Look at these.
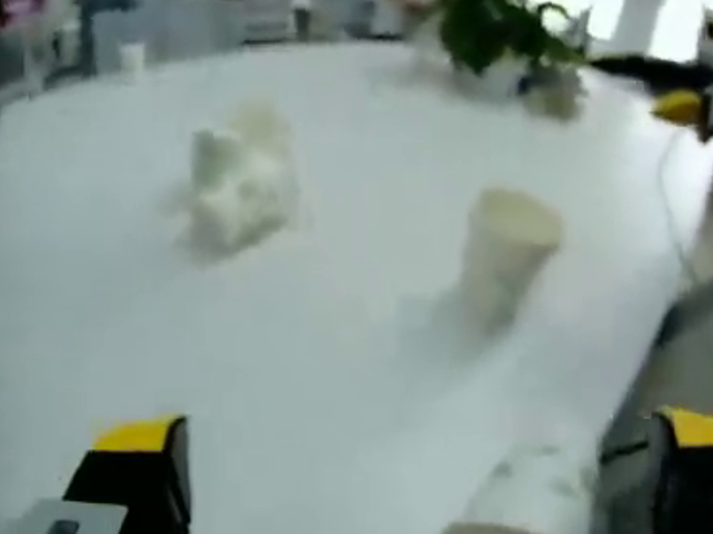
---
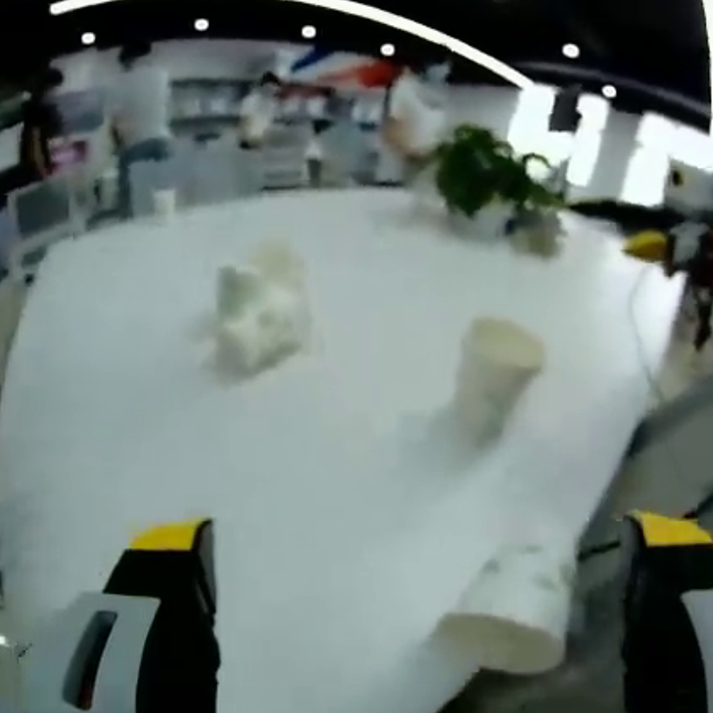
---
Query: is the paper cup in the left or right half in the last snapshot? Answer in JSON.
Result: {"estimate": "right"}
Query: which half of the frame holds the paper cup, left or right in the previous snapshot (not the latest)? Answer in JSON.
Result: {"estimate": "right"}
